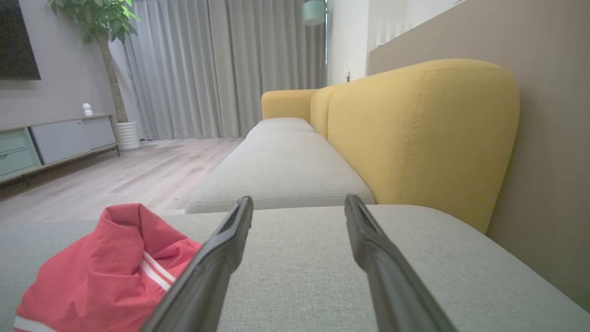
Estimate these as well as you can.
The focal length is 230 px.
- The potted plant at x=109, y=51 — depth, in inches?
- 105 in.
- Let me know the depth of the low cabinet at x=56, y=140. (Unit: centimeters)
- 191 cm.
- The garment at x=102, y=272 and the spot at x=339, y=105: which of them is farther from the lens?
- The spot at x=339, y=105.
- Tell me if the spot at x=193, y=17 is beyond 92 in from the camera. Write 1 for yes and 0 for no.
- 1
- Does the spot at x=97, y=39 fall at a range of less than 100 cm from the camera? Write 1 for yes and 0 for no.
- 0
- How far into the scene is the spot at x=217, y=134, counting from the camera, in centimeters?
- 374 cm.
